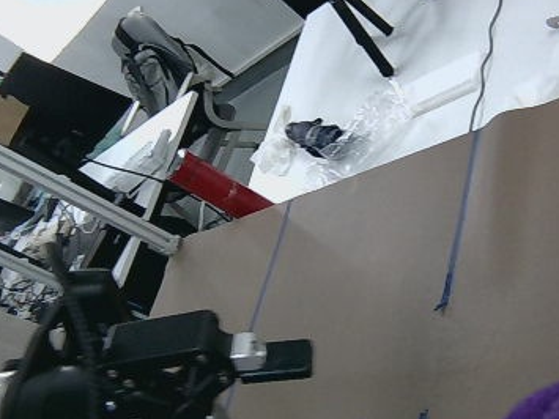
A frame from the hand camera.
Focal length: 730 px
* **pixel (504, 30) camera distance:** 1.126 m.
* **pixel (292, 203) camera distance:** 1.206 m.
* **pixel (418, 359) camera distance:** 0.786 m.
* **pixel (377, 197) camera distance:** 1.008 m.
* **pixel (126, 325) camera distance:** 0.435 m.
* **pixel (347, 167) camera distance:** 1.296 m.
